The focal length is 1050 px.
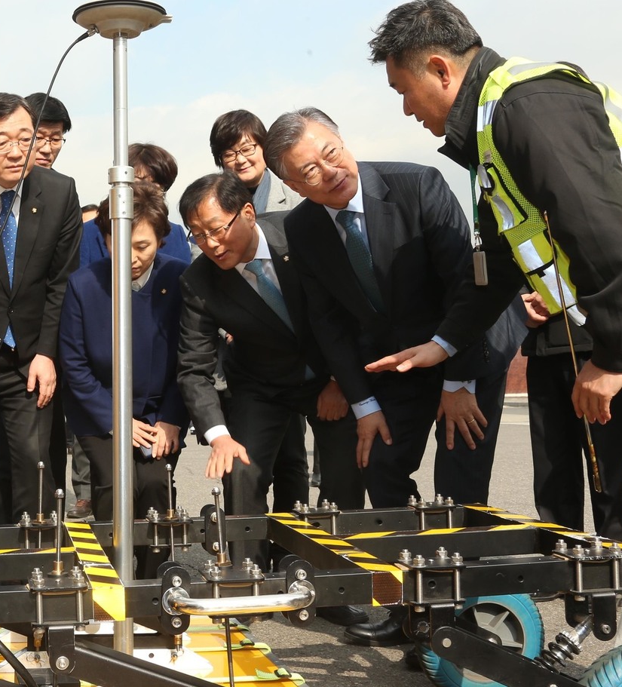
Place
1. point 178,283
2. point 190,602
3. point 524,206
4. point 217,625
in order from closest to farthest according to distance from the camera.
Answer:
point 190,602, point 524,206, point 217,625, point 178,283

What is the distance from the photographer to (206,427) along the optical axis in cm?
393

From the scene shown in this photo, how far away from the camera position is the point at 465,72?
117 inches

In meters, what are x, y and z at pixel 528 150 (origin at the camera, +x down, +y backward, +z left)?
(-0.47, -2.54, -0.53)

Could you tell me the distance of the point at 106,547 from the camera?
3286mm

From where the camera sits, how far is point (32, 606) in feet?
7.37

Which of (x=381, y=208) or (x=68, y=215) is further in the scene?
(x=68, y=215)

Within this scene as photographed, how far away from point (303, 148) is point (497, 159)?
1.12 m

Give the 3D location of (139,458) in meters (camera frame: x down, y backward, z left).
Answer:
(0.45, -4.13, 0.68)

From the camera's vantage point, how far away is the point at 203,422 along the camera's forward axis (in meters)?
3.92

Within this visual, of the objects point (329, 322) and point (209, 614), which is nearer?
point (209, 614)

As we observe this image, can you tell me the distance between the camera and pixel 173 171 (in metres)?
5.19

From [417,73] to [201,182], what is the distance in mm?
1155

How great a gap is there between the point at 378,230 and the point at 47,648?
207 centimetres

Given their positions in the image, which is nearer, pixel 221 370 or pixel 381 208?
pixel 381 208

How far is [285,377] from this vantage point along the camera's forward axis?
422cm

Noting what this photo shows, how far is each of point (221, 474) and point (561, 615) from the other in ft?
5.01

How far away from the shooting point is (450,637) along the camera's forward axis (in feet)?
7.77

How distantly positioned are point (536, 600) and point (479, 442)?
60cm

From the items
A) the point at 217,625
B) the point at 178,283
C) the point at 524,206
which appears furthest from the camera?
the point at 178,283

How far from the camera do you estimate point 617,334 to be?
2483 millimetres

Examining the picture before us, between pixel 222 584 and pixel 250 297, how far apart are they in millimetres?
1905

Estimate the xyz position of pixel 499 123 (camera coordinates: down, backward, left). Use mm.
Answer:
(-547, -2617, -469)
